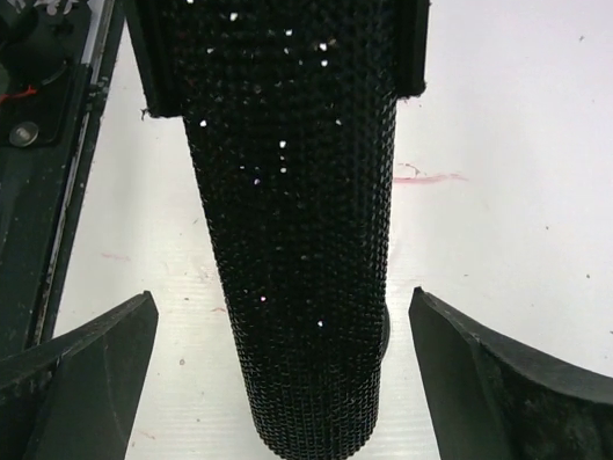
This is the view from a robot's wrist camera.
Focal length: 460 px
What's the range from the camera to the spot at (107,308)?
Approximately 390 millimeters.
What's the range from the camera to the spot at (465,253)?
Approximately 392 millimeters.
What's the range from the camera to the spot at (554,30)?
Approximately 486 millimeters.
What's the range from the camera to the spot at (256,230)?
Approximately 85 millimeters.
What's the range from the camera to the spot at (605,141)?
Approximately 428 millimeters.
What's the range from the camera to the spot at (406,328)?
Approximately 368 millimeters.
